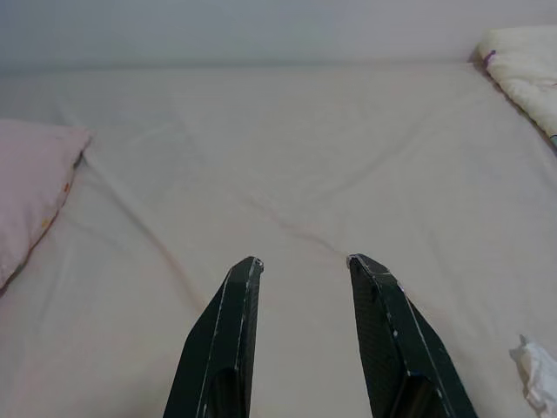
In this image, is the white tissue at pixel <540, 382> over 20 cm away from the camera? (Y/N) Y.
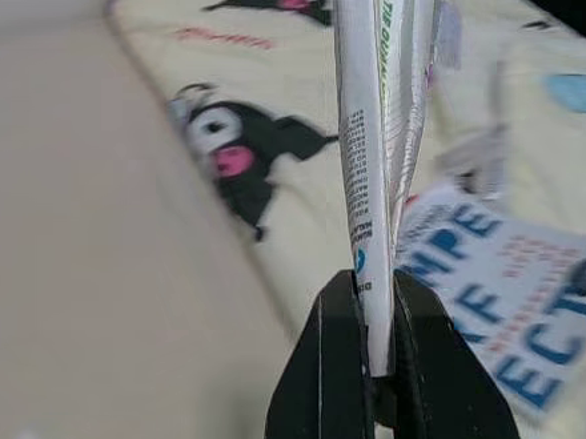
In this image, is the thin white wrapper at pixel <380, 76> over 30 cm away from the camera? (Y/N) N.
